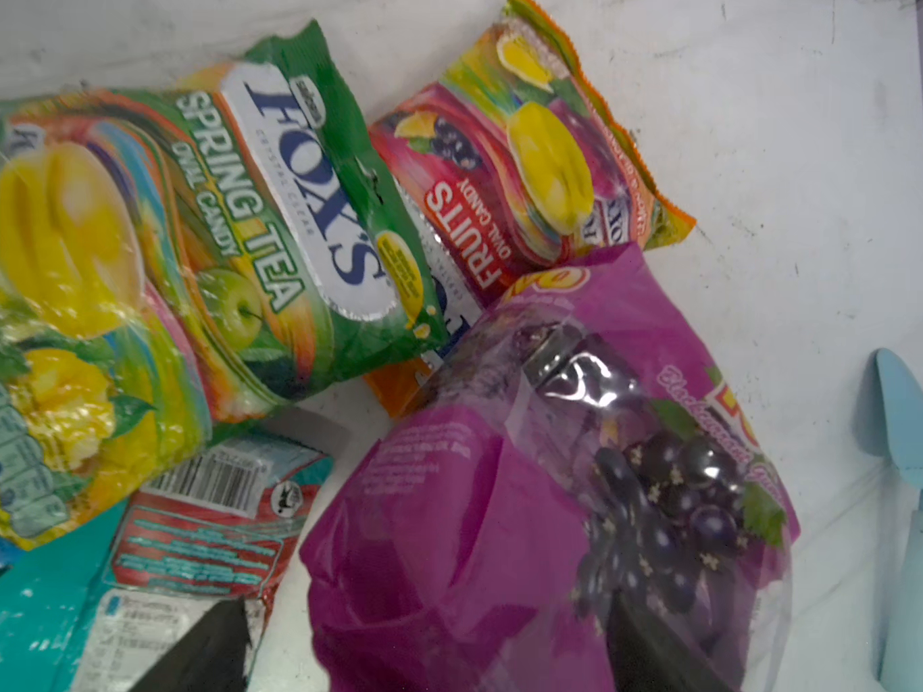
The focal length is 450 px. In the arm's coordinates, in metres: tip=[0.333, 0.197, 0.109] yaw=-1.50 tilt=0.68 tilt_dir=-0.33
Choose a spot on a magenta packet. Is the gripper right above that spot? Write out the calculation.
Magenta packet: pixel (448, 514)
Spot straight below the gripper: (426, 620)
Error right in the picture ~ 0.006 m
Error up in the picture ~ 0.020 m
Picture right, in the arm's axes = (cos(yaw), sin(yaw)) = (cos(-1.50), sin(-1.50)) = (0.071, -0.997)
Picture up, in the arm's axes = (-sin(yaw), cos(yaw)) = (0.997, 0.071)
Move = error right * picture right + error up * picture up = 0.006 * (0.071, -0.997) + 0.020 * (0.997, 0.071) = (0.020, -0.005) m
Target = tip + move = (0.333, 0.197) + (0.020, -0.005) = (0.353, 0.192) m
Length of the move = sqrt(0.020**2 + (-0.005)**2) = 0.021 m
Lined up (within 0.02 m)? 0.021 >= 0.02, so no
